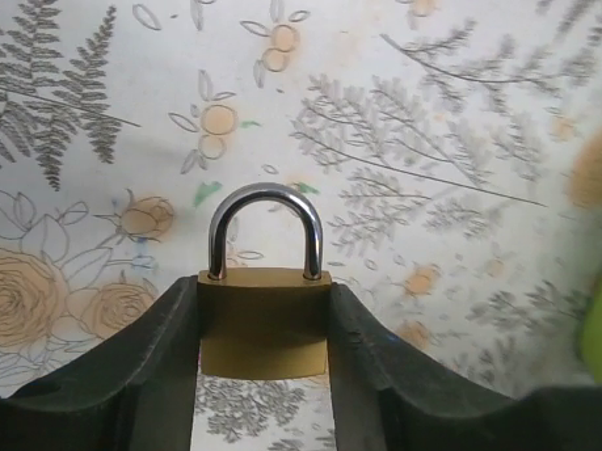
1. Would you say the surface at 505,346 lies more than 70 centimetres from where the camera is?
no
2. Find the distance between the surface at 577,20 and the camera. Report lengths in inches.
roughly 9.3 inches
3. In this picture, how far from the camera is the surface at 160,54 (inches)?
roughly 6.5 inches
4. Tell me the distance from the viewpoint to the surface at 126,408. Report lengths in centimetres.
roughly 6.6 centimetres
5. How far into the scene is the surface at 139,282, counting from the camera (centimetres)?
roughly 19.2 centimetres
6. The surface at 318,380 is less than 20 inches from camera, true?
yes
